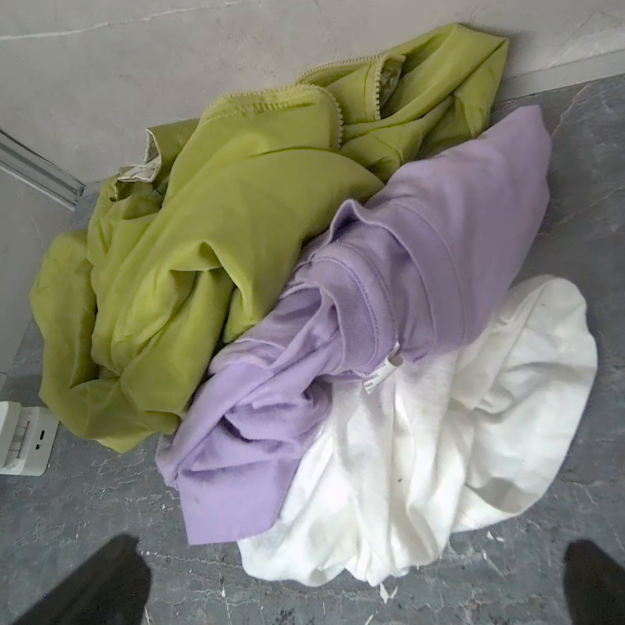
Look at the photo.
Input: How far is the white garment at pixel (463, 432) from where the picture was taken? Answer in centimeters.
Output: 23.2 cm
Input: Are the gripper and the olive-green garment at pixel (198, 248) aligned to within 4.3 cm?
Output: No
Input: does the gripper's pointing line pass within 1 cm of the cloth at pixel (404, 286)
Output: No
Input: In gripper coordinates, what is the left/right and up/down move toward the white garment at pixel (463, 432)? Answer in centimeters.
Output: Right: 6.1 cm / down: 7.2 cm
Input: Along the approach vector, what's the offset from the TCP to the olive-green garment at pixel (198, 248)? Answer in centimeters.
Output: 14.1 cm
